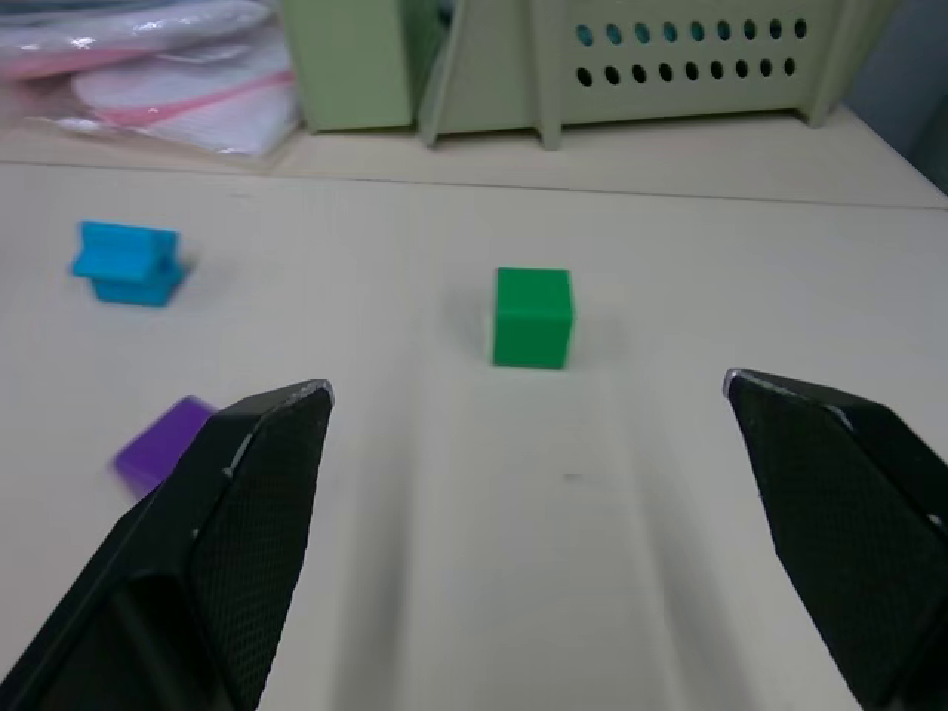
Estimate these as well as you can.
A tray lid slides in from the camera's right side. Which is hidden last: the purple block at [145, 462] or the lime green block at [535, 296]?
Answer:
the purple block
If a scanner read the photo column by column starting from the left, which would it reach first: the purple block at [145, 462] or the lime green block at [535, 296]?
Answer:
the purple block
Viewed upside down, would the purple block at [145, 462] look higher in the photo than the lime green block at [535, 296]?
Answer:
yes
